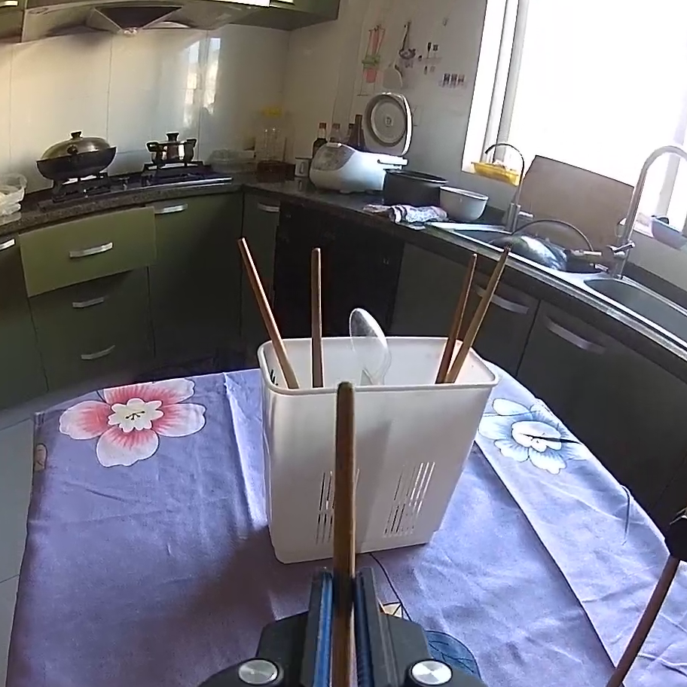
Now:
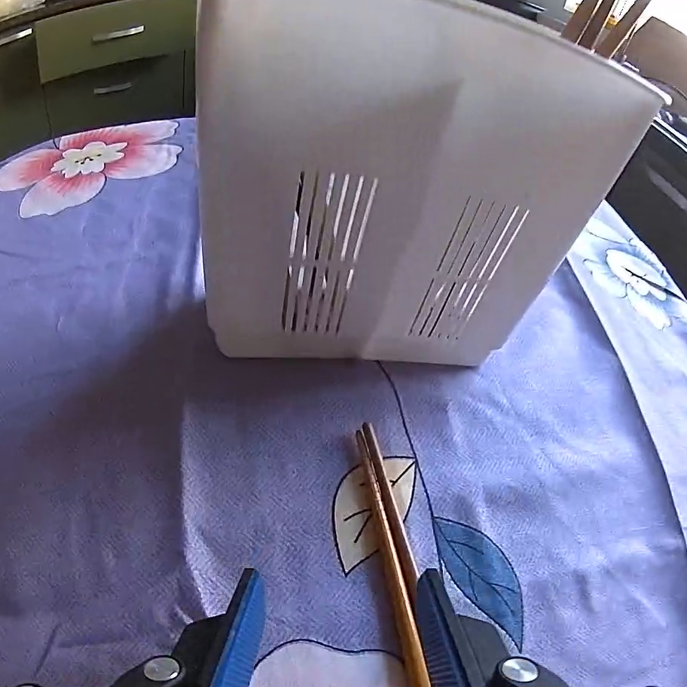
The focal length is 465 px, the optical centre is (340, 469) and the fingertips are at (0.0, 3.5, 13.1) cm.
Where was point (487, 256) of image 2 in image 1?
[418, 488]
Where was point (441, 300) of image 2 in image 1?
[398, 514]
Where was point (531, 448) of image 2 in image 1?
[467, 582]
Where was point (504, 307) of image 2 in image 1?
[434, 507]
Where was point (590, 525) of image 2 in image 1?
[513, 617]
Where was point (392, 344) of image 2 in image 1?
[376, 541]
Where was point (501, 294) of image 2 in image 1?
[431, 502]
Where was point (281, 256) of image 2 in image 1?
[314, 510]
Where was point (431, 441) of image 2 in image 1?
[407, 592]
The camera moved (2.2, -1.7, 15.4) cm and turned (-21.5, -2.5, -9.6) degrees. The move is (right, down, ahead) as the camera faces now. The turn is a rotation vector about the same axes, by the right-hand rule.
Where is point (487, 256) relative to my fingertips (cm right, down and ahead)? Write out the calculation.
In image 1: (418, 488)
Lens distortion: too large to triangulate
Depth ≈ 15.0 cm
Right of the camera ≈ 5.4 cm
Down from the camera ≈ -7.7 cm
From the fingertips = (right, down, depth) − fingertips = (5.4, -7.7, 15.0) − (0.0, 3.5, 13.1) = (5.4, -11.2, 1.9) cm
Would the fingertips close on that exact spot? no
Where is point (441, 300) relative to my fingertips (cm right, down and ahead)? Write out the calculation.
In image 1: (398, 514)
Lens distortion: too large to triangulate
Depth ≈ 17.3 cm
Right of the camera ≈ 4.0 cm
Down from the camera ≈ -6.7 cm
From the fingertips = (right, down, depth) − fingertips = (4.0, -6.7, 17.3) − (0.0, 3.5, 13.1) = (4.0, -10.2, 4.2) cm
Would the fingertips close on that exact spot? no
